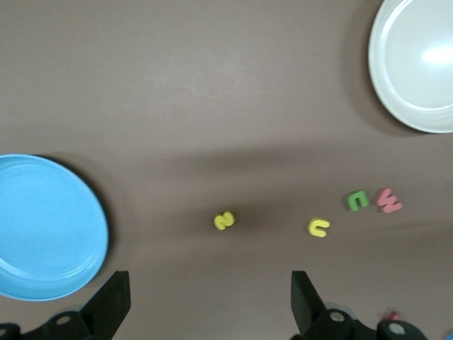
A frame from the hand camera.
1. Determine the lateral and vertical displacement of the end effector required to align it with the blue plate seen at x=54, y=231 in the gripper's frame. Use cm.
Go 22 cm left and 3 cm down.
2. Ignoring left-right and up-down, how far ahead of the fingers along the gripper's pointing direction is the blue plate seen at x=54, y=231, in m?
About 0.20 m.
